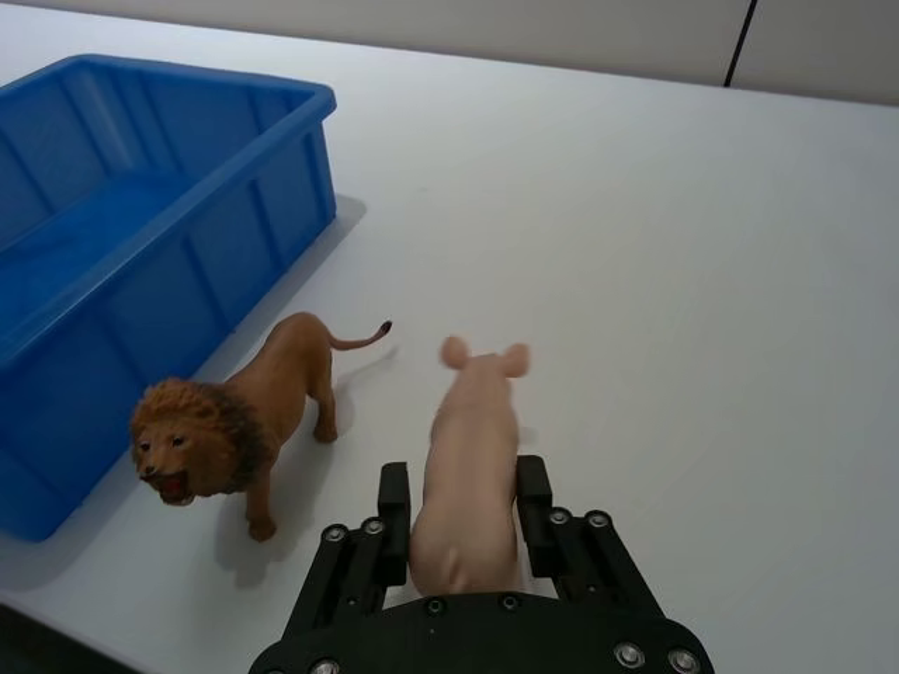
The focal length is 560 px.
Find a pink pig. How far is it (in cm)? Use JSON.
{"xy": [471, 450], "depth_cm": 16.3}
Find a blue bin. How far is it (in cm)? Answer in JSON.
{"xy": [210, 91], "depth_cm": 30.7}
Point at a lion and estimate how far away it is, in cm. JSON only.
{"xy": [245, 414], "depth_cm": 16.0}
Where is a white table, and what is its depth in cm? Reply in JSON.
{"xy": [673, 212], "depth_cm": 32.6}
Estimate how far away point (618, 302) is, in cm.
27.4
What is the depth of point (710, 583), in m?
0.182
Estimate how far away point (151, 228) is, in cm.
20.2
